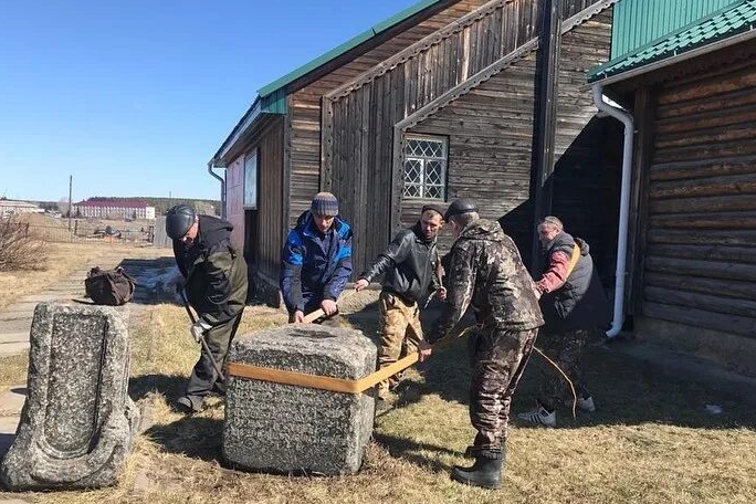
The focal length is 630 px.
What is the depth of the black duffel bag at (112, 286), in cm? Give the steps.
Opposite edges: (84, 284), (135, 284)
True size ≈ 32.8 cm
Size in the image = 135 - 84 = 51 px
Distance = focal length * true size / size in the image = 630 * 32.8 / 51 = 405.2 cm
